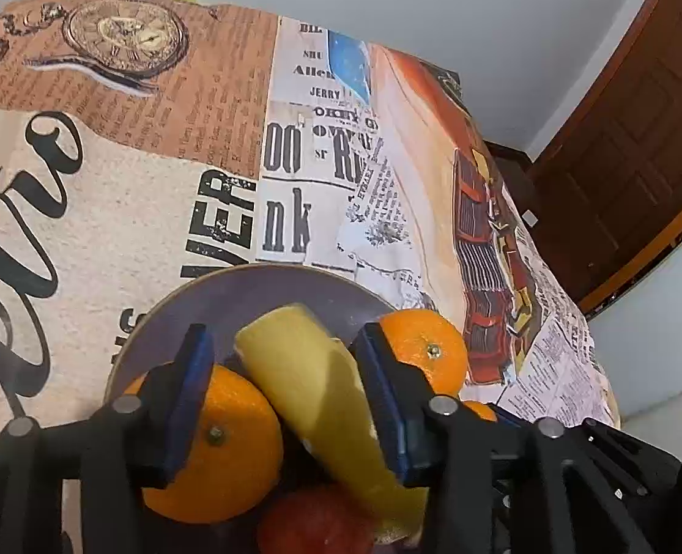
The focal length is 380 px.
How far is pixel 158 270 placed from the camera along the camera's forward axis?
0.197 m

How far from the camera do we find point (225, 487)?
0.364 ft

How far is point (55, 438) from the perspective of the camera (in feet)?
0.206

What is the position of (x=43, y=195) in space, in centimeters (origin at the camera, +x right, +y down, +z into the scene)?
(-17.3, -4.4, 16.6)

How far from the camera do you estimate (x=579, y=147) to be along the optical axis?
5.402 ft

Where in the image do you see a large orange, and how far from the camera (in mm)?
(427, 350), 188 mm

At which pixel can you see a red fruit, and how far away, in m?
(317,540), 0.112 m

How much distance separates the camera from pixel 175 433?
0.244 feet

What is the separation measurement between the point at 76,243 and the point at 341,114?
0.850ft

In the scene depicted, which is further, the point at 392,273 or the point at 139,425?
the point at 392,273

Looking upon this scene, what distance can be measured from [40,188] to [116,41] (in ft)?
0.594

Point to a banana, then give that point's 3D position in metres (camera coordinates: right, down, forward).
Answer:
(322, 393), at (-0.006, 0.044, 0.137)

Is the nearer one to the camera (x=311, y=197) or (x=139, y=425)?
(x=139, y=425)

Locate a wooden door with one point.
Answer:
(665, 100)

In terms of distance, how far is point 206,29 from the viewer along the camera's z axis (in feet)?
1.040

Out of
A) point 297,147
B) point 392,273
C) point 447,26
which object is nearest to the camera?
point 392,273

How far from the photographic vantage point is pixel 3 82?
0.171m

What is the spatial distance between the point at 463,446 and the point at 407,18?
1392 millimetres

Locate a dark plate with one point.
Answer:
[249,288]

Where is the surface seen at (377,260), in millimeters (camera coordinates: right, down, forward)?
(27, -12, 272)

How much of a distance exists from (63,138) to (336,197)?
20.4 centimetres

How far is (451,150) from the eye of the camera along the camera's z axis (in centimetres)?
36.9
